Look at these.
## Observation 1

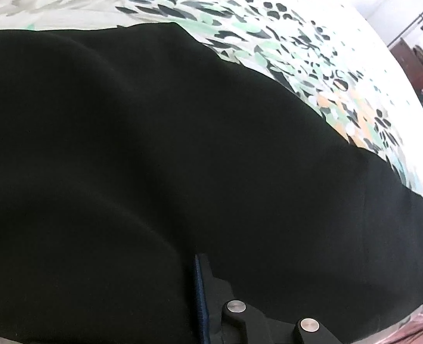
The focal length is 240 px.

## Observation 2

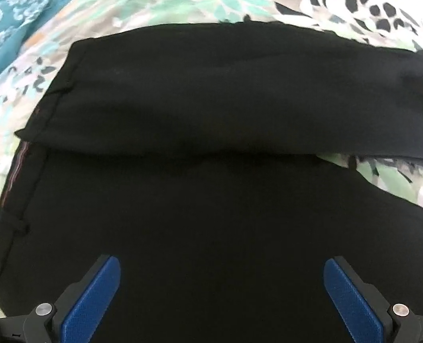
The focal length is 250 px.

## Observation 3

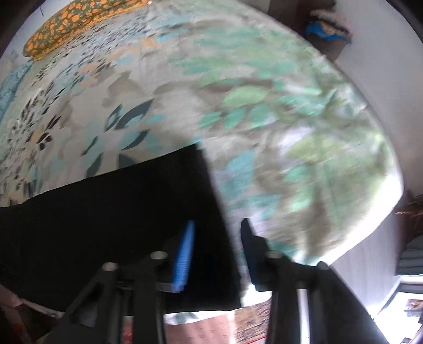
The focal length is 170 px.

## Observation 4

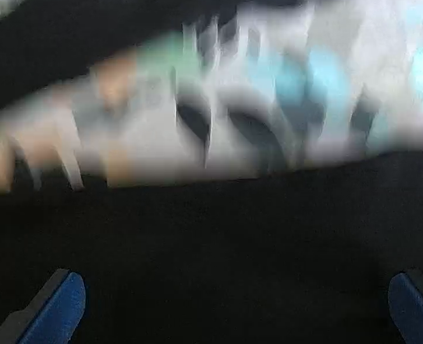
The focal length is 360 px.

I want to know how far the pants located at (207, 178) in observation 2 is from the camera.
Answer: Roughly 18.1 centimetres.
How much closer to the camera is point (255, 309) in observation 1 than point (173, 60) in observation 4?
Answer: 12.3 centimetres.
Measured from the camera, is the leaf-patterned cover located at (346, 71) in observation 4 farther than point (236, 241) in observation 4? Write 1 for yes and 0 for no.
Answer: 1
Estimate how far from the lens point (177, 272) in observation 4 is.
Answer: Roughly 13.0 centimetres.
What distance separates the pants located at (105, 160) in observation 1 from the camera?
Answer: Roughly 11.2 centimetres.
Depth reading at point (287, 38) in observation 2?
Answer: Roughly 22.8 centimetres.
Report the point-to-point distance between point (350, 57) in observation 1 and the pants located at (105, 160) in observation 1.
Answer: Roughly 56.5 centimetres.
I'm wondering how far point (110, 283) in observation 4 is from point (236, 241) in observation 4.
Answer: Roughly 5.3 centimetres.
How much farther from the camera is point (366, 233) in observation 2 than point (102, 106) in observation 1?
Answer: 3.3 centimetres.
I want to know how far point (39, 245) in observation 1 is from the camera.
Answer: Roughly 7.4 centimetres.
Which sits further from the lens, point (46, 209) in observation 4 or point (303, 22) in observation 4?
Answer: Point (303, 22) in observation 4.
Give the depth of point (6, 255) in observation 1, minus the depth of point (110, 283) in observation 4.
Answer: -6.8 centimetres.
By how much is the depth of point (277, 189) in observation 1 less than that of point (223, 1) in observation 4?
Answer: 5.7 centimetres.
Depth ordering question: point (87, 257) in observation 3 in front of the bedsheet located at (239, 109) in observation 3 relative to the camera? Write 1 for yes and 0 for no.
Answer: 1
